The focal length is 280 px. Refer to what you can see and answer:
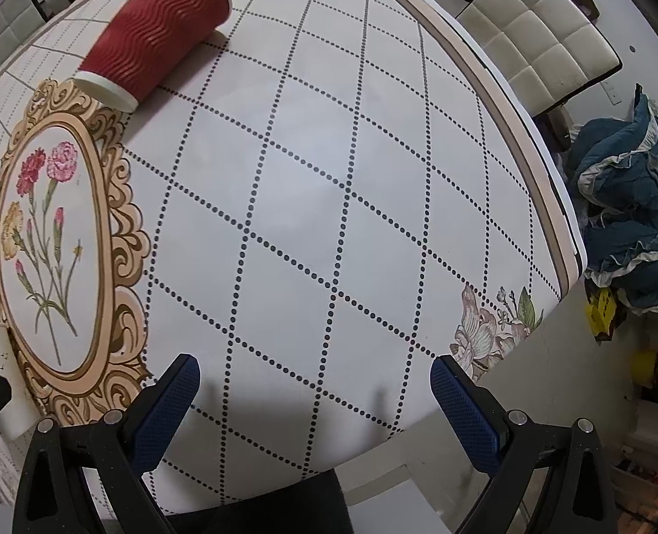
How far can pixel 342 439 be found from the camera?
16.3 centimetres

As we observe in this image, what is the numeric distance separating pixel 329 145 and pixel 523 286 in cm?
19.2

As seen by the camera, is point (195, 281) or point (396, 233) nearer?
point (195, 281)

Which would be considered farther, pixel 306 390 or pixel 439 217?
pixel 439 217

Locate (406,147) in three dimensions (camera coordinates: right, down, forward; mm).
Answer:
(56, -86, 185)

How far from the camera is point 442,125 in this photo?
193 millimetres

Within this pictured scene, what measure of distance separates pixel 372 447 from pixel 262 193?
0.612 ft

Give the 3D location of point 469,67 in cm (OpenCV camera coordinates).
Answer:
(14.9, -20.8, 20.9)

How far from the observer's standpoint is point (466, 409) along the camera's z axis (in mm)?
79

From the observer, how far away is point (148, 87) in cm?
13.5

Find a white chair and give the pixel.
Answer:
(544, 37)

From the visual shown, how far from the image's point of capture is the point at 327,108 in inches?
6.95

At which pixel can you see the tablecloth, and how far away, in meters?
(316, 195), 0.171 meters

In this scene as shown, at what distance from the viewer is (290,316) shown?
0.536 ft

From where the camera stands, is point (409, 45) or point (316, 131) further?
point (409, 45)

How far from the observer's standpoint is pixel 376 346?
17.1 centimetres

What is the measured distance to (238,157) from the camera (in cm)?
16.4

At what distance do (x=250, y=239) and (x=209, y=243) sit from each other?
0.025m

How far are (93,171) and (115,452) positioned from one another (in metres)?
0.198
